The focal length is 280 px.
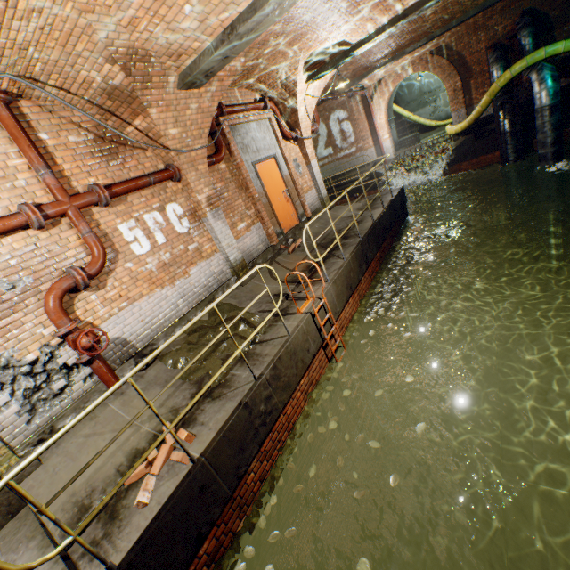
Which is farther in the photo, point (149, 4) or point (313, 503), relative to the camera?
point (313, 503)

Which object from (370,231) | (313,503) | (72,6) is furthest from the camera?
(370,231)

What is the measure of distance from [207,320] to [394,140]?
20.5 metres

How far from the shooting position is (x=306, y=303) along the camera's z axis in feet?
18.3

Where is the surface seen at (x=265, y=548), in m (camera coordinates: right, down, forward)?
(-0.26, 3.59, 3.89)

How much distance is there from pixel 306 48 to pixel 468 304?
10307 mm

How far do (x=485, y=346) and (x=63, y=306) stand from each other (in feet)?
36.6

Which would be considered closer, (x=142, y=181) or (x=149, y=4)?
(x=149, y=4)

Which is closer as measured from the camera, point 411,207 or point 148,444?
point 148,444

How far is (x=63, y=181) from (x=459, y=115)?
17498mm

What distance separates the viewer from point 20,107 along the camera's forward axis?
4.10 metres

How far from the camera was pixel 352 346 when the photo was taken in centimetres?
654

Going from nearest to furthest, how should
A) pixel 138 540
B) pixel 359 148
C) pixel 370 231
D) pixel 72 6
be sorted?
pixel 138 540 < pixel 72 6 < pixel 370 231 < pixel 359 148

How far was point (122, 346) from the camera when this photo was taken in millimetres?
4816

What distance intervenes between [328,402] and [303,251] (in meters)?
4.14

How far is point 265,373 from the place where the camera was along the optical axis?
4145mm

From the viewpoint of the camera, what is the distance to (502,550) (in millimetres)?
5211

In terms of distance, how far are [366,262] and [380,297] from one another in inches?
53.9

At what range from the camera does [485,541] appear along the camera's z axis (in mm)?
5398

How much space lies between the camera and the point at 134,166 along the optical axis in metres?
5.29

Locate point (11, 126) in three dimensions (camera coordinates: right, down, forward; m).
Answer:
(-3.72, -2.16, 3.88)

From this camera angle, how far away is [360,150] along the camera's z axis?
17.8 m

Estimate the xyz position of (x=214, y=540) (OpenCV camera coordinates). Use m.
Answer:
(-0.82, 2.95, 3.29)
